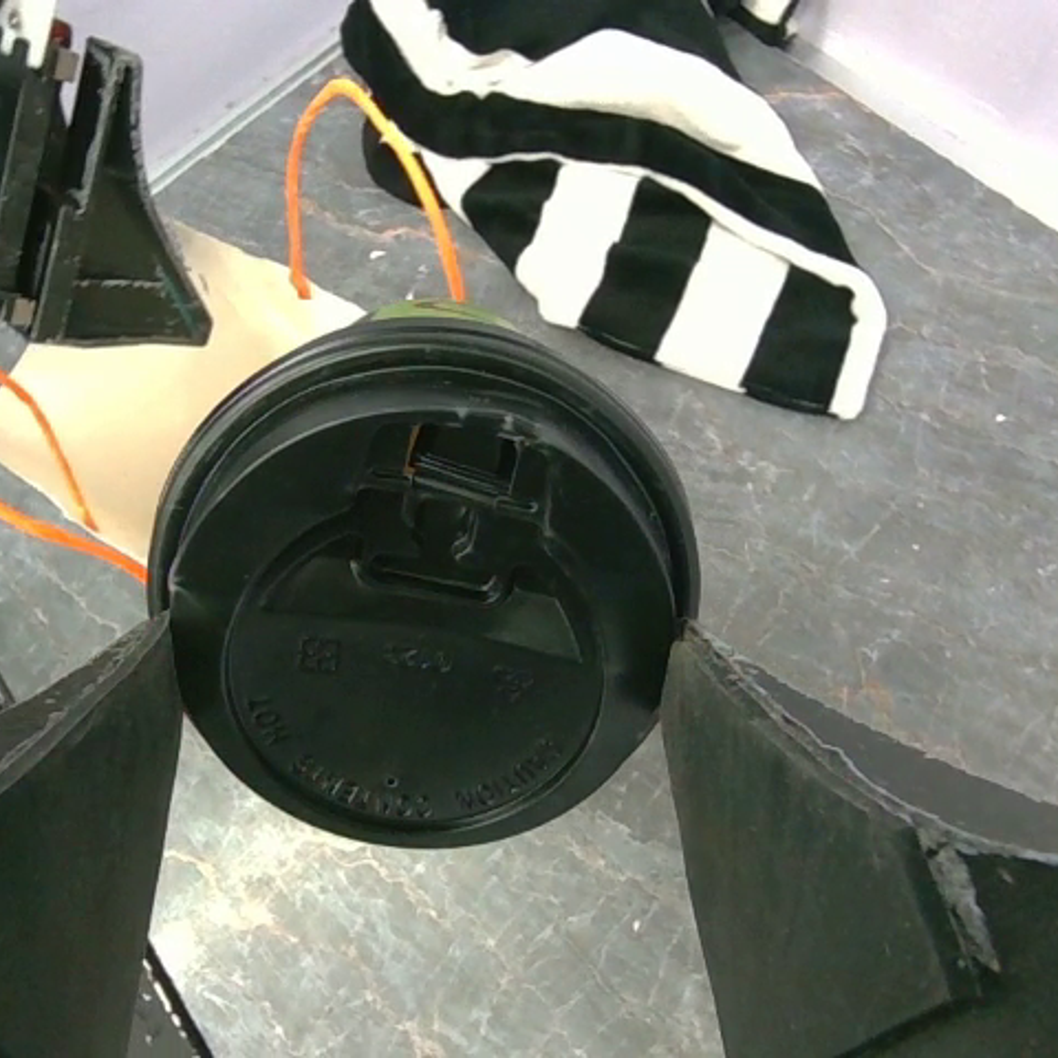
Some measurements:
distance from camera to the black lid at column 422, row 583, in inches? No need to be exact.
6
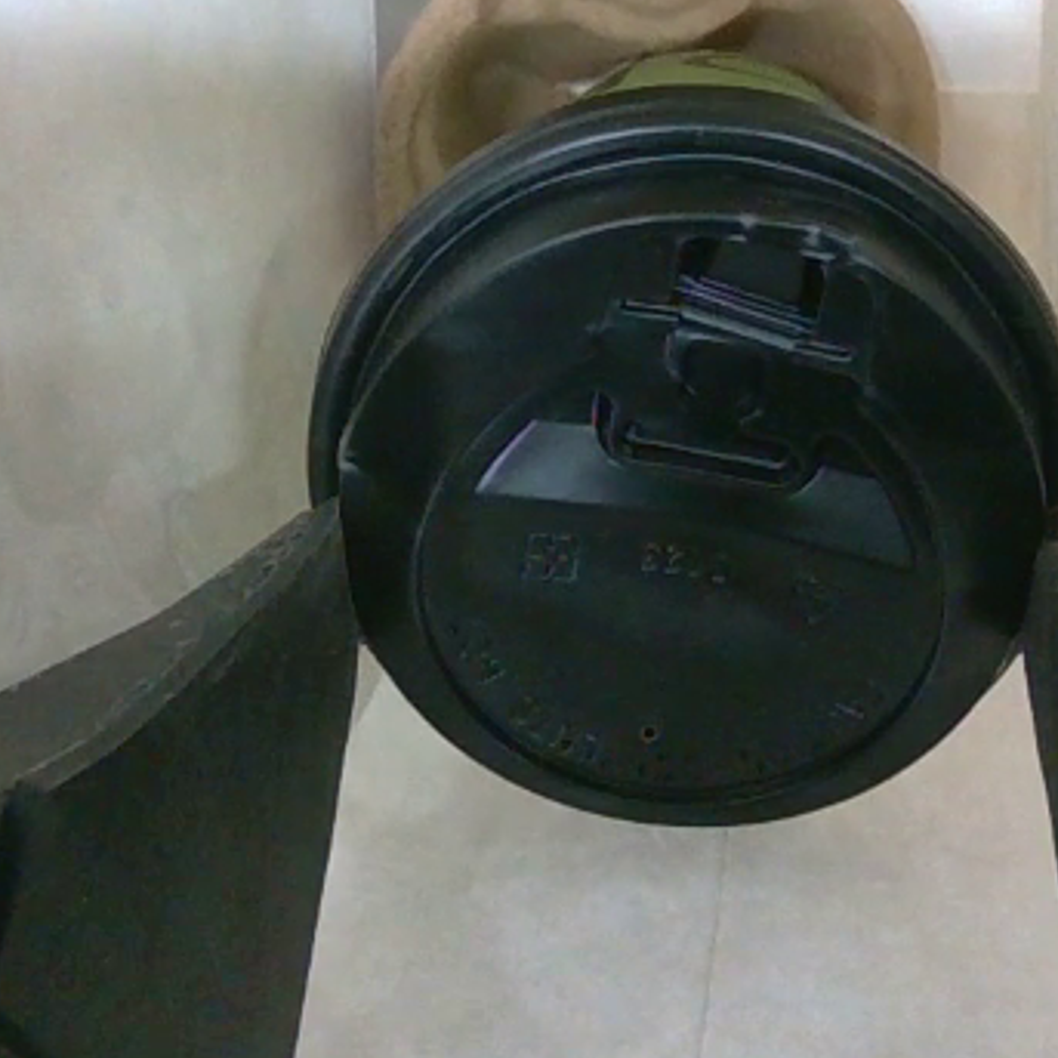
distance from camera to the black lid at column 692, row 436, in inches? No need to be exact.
5
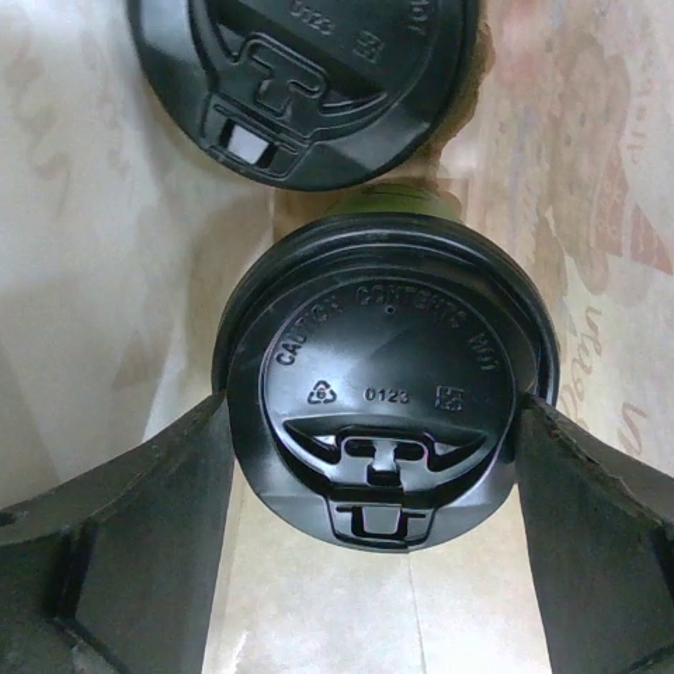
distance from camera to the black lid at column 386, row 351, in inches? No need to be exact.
5
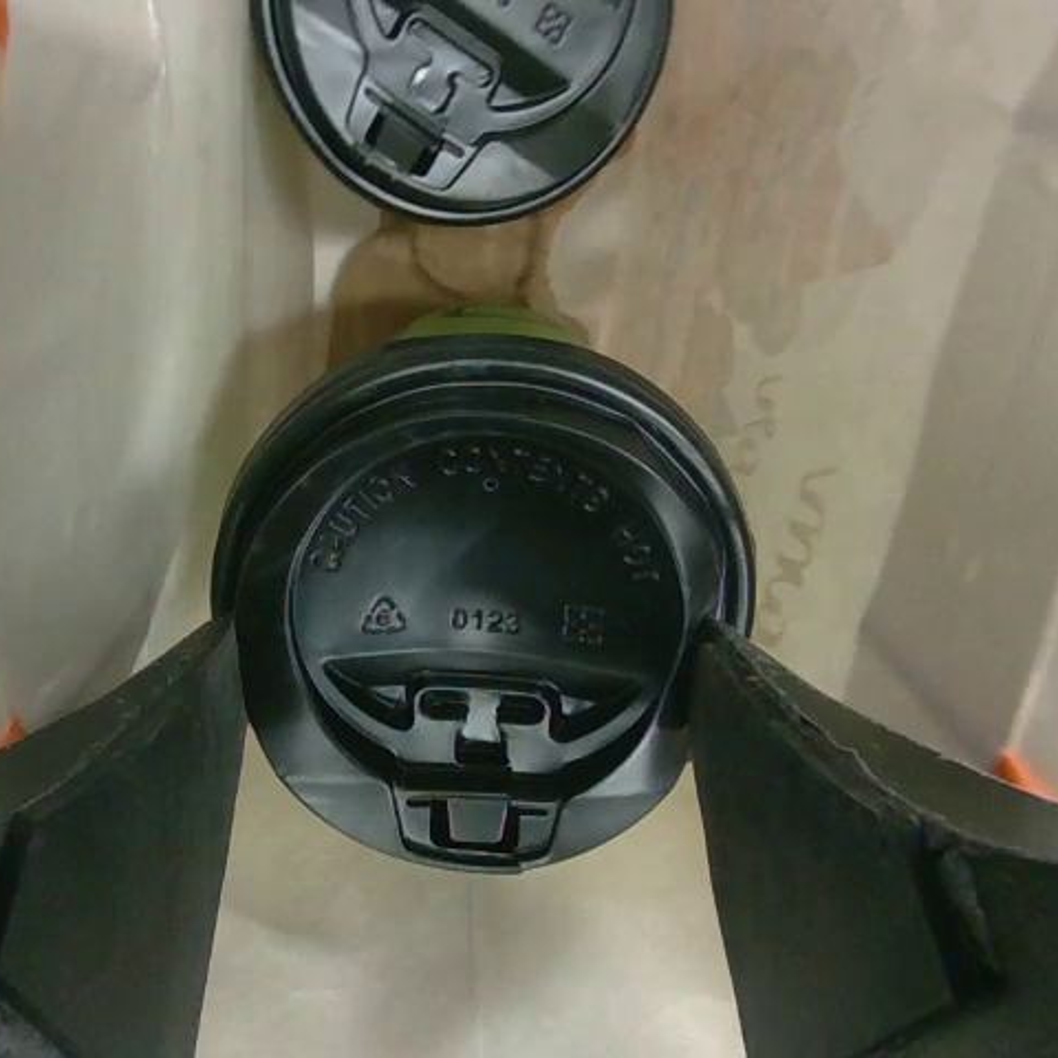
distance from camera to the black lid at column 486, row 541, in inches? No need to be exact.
5
